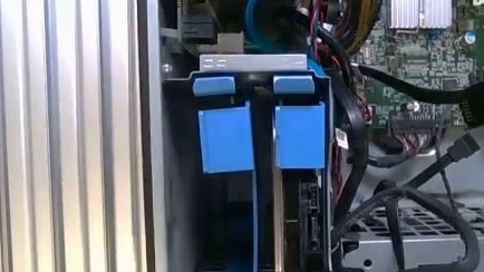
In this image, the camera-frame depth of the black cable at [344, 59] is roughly 24.0 cm.
